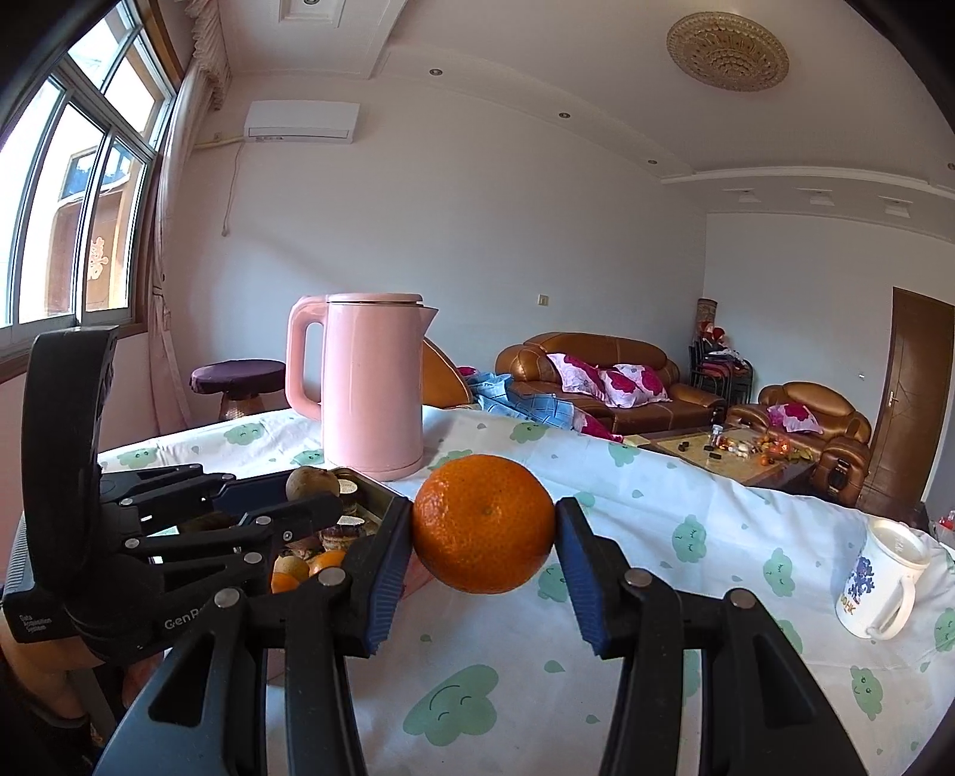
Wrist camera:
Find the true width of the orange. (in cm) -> 4.3
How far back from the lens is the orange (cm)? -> 10.1
